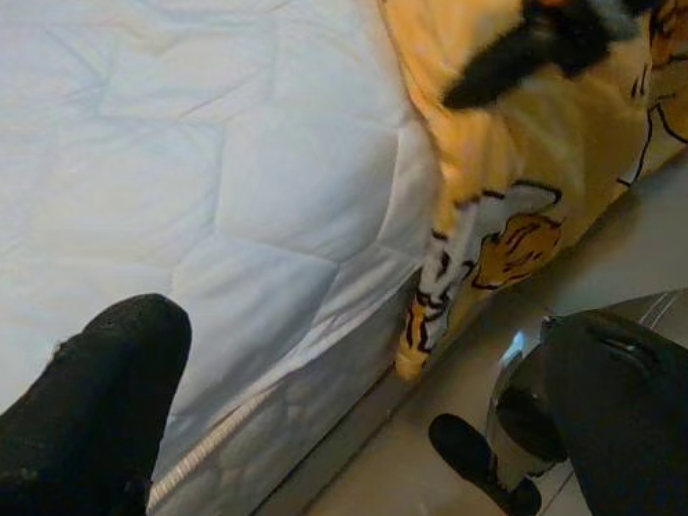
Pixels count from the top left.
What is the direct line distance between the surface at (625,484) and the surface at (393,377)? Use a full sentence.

Taking depth into account, the surface at (625,484) and the surface at (393,377) are 567 millimeters apart.

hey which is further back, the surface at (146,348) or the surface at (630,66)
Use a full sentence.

Seen from the camera, of the surface at (146,348) and the surface at (630,66) the further one is the surface at (630,66).

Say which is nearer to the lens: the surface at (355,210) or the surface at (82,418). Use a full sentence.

Of the two, the surface at (355,210) and the surface at (82,418), the one nearest the camera is the surface at (82,418).

